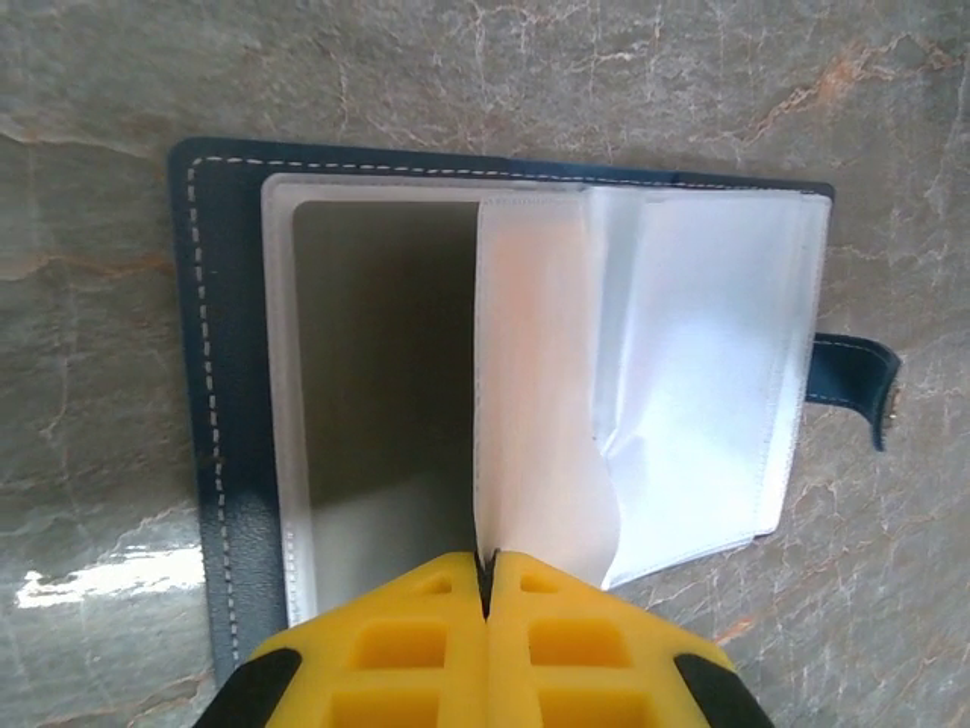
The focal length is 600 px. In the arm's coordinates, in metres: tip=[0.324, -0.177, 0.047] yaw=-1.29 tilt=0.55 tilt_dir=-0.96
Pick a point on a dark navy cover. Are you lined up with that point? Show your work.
Dark navy cover: at (229, 395)
Going straight down, the gripper lands at: (408, 503)
Error right in the picture ~ -0.030 m
Error up in the picture ~ 0.027 m
Picture right, in the arm's axes = (cos(yaw), sin(yaw)) = (cos(-1.29), sin(-1.29)) = (0.277, -0.961)
Picture up, in the arm's axes = (-sin(yaw), cos(yaw)) = (0.961, 0.277)
Move = error right * picture right + error up * picture up = -0.030 * (0.277, -0.961) + 0.027 * (0.961, 0.277) = (0.018, 0.036) m
Goal = tip + move = (0.324, -0.177) + (0.018, 0.036) = (0.342, -0.141) m
Distance to move = sqrt(0.018**2 + 0.036**2) = 0.040 m
Lined up (within 0.02 m)? 0.040 >= 0.02, so no
